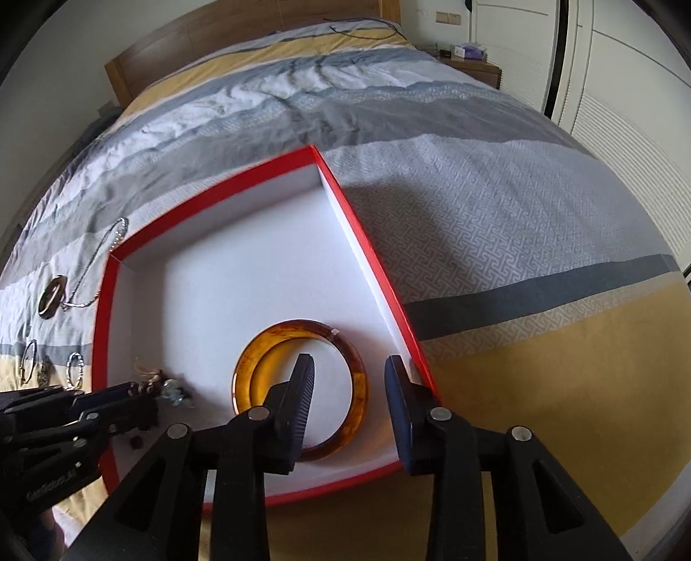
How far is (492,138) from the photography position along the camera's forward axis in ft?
0.81

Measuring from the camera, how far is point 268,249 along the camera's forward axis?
0.623ft

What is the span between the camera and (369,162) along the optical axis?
231mm

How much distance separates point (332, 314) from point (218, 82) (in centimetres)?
103.8

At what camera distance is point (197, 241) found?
204 mm

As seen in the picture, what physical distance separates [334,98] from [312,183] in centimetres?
25.8

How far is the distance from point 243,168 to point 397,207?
0.553ft

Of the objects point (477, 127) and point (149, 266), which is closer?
point (149, 266)

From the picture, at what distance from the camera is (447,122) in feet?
0.90

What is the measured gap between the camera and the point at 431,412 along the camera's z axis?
0.240 ft

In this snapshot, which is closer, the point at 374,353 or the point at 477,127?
the point at 374,353

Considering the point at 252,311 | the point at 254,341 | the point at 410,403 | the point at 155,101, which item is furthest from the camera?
the point at 155,101

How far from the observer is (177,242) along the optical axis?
19.9 centimetres

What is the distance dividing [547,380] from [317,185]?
8.22 inches

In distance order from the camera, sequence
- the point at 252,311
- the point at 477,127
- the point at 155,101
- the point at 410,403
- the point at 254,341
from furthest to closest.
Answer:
the point at 155,101
the point at 477,127
the point at 252,311
the point at 254,341
the point at 410,403

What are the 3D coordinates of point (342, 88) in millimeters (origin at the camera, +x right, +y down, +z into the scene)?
(-6, -345, 400)

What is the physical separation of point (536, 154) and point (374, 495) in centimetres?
34.0

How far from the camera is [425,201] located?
0.640ft

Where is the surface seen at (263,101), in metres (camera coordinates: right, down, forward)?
(-0.152, -0.335, 0.412)

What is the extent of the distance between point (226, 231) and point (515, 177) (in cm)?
25.7

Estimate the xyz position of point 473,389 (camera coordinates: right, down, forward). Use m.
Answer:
(0.065, 0.055, 0.120)

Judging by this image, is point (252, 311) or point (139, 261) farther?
point (139, 261)

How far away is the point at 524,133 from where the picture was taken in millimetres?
256
